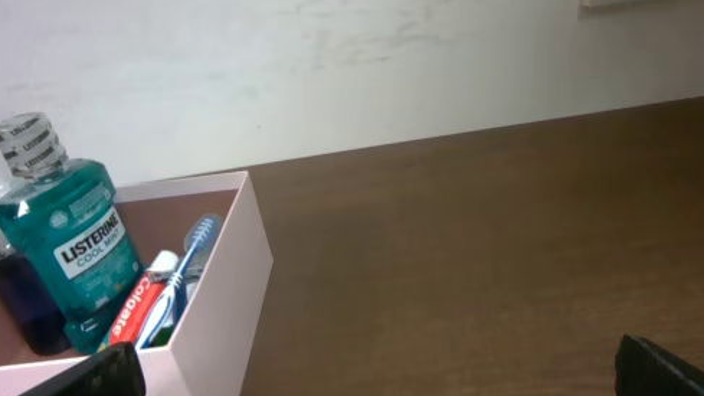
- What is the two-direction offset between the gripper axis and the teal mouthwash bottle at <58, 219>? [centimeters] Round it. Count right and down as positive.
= -20, 7
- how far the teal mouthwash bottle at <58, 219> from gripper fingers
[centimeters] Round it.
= 29
